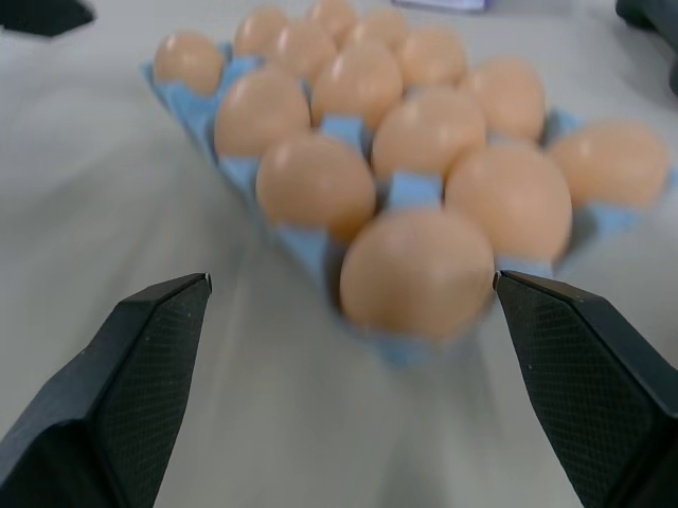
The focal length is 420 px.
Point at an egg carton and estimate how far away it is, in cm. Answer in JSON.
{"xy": [596, 221], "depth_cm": 13.8}
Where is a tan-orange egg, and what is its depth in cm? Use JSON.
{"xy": [417, 270], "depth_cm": 10.1}
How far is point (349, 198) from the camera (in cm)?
13.2
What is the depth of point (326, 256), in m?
0.129
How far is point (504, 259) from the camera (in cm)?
12.2
